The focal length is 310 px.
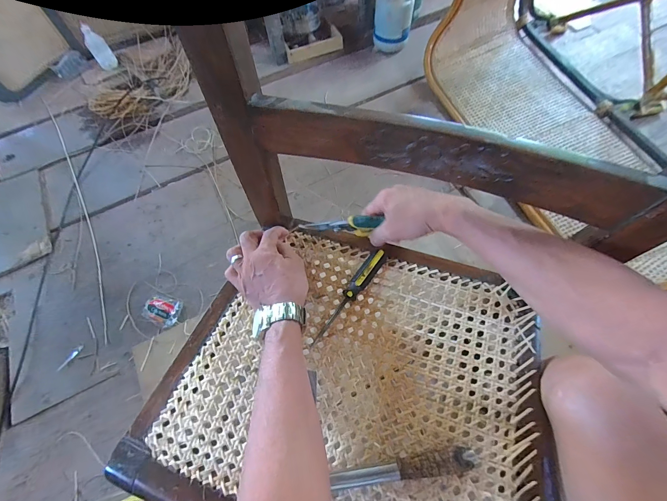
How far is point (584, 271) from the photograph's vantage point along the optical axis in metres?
0.272

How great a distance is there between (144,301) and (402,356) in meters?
0.813

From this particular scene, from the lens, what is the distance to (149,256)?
0.958m

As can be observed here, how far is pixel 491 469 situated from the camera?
0.346 metres

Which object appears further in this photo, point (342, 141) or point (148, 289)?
point (148, 289)

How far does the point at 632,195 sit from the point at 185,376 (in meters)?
0.507

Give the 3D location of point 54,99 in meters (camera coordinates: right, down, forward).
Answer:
(-1.147, -0.622, 1.260)

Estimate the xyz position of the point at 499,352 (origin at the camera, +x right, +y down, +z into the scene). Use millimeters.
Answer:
(219, 134, 402)

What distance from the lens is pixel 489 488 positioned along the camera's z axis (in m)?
0.340

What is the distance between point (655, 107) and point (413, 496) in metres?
1.498

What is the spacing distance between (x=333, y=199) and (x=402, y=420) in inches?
31.70

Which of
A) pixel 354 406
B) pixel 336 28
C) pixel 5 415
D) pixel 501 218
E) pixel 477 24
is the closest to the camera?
pixel 501 218

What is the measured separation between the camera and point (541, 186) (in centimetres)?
29.0

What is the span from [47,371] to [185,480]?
779 mm

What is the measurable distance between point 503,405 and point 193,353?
0.399 m

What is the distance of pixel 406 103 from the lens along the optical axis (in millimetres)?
1152

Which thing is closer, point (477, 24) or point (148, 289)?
point (148, 289)

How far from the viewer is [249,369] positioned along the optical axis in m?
0.397

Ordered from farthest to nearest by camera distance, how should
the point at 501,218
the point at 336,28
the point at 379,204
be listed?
the point at 336,28, the point at 379,204, the point at 501,218

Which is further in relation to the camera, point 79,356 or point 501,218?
point 79,356

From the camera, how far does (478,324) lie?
1.375ft

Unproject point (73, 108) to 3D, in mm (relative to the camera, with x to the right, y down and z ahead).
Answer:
(-1061, -578, 1248)

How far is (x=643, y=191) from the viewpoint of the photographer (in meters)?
0.252
